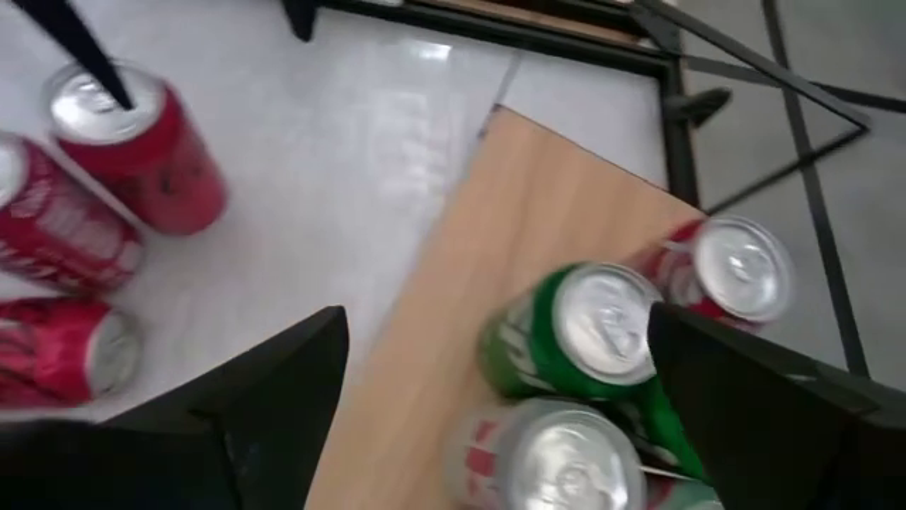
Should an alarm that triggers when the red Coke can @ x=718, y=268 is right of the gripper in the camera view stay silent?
no
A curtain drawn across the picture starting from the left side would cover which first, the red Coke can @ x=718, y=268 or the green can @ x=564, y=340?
the green can
